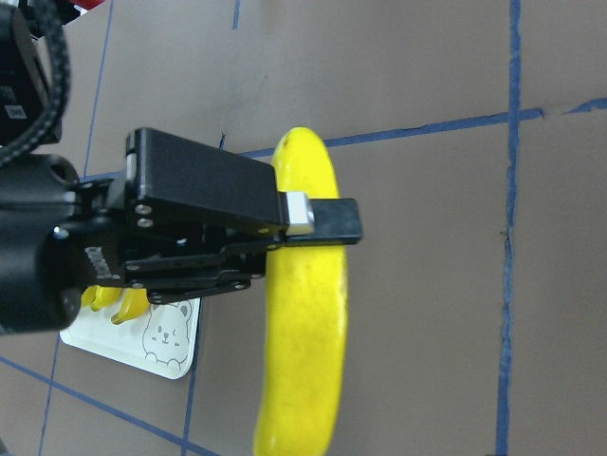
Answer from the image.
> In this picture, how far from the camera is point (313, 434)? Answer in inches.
8.8 in
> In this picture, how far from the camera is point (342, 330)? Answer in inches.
8.8 in
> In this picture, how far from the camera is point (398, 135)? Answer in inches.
18.7 in
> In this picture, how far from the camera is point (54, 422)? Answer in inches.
31.7 in
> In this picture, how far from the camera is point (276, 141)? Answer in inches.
23.0 in
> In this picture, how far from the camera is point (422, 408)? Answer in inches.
16.3 in
